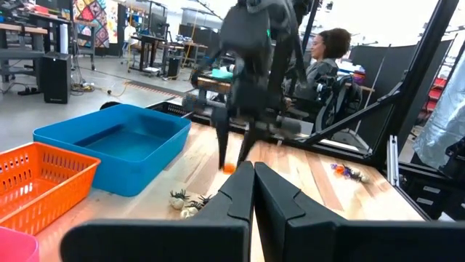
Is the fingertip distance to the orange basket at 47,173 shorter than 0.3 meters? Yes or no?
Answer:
No
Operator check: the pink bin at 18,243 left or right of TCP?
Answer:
Measured against the claw, the pink bin at 18,243 lies left.
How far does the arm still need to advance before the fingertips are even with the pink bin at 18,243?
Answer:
Only counting the approach direction, the pink bin at 18,243 is forward of the fingertip plane by 5.7 centimeters.
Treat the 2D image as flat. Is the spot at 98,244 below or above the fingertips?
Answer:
The spot at 98,244 appears below the fingertips in the 2D image.
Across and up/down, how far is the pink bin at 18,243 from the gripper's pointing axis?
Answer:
The alignment correction needed for the pink bin at 18,243 in the gripper's frame is 19.3 centimeters left and 10.0 centimeters down.
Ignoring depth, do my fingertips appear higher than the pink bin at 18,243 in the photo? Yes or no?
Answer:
Yes.
